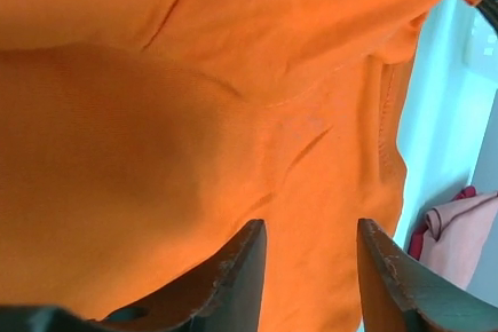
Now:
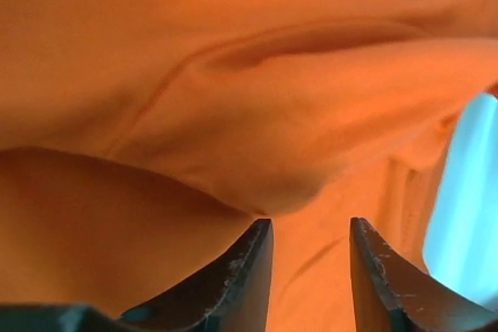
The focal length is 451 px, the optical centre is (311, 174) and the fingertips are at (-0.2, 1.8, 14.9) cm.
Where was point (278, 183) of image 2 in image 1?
[279, 76]
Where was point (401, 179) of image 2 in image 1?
[377, 73]
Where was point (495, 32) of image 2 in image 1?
out of view
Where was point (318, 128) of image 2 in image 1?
[316, 25]
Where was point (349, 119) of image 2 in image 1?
[342, 16]
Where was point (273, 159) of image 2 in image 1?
[274, 53]
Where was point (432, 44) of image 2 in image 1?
out of view
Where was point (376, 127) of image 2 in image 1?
[363, 24]
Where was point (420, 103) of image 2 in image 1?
[400, 0]
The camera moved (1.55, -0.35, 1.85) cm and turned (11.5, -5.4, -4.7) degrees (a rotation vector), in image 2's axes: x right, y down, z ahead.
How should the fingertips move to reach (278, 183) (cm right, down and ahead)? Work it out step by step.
Match in image 1: (279, 76)
Lens distortion: small
Without the rotation = (279, 76) rotated by (-11.5, 5.4, 4.7) degrees = (326, 168)
Parallax in x = 326 − 278 = 48 px
Pixels from centre = 326 − 311 = 15 px
Depth = (focal length × move right − pixels from centre × move ahead) / parallax = (451 × 1.55 − 15 × 1.85) / 48 = (699.05 − 27.75) / 48 = 671.3 / 48 = 14.0 cm
Right of the camera = (x − centre x) × depth / focal length = (278 − 311) × 14.0 / 451 = -1.0 cm
Down from the camera = (y − centre y) × depth / focal length = (183 − 174) × 14.0 / 451 = 0.3 cm
From the fingertips = (right, down, depth) − fingertips = (-1.0, 0.3, 14.0) − (-0.2, 1.8, 14.9) = (-0.8, -1.5, -0.9) cm
If I closed now, would that point be between the fingertips? maybe
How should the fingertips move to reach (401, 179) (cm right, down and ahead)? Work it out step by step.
Match in image 1: (377, 73)
Lens distortion: small
Without the rotation = (377, 73) rotated by (-11.5, 5.4, 4.7) degrees = (424, 172)
Parallax in x = 424 − 401 = 23 px
Pixels from centre = 424 − 311 = 113 px
Depth = (focal length × move right − pixels from centre × move ahead) / parallax = (451 × 1.55 − 113 × 1.85) / 23 = (699.05 − 209.05) / 23 = 490 / 23 = 21.3 cm
Right of the camera = (x − centre x) × depth / focal length = (401 − 311) × 21.3 / 451 = 4.3 cm
Down from the camera = (y − centre y) × depth / focal length = (179 − 174) × 21.3 / 451 = 0.2 cm
From the fingertips = (right, down, depth) − fingertips = (4.3, 0.2, 21.3) − (-0.2, 1.8, 14.9) = (4.5, -1.6, 6.4) cm
If I closed now, would that point be between the fingertips? no
